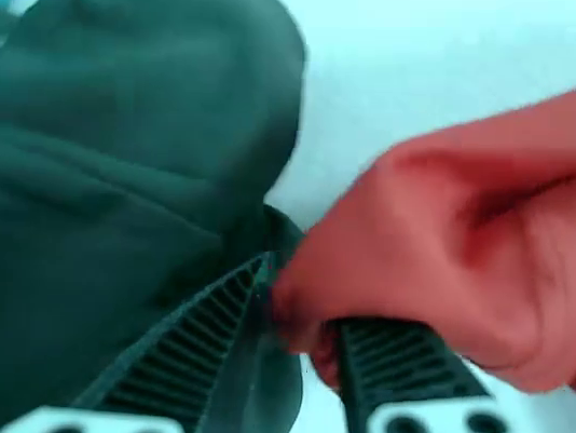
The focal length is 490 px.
* **the dark shirt seen at (123, 156) distance to camera:** 14 cm
* **the spot at (246, 275) distance to camera:** 12 cm
* **the spot at (425, 419) distance to camera:** 7 cm
* **the spot at (208, 192) distance to camera:** 14 cm
* **the spot at (277, 235) distance to camera:** 18 cm
* **the spot at (10, 248) distance to camera:** 13 cm
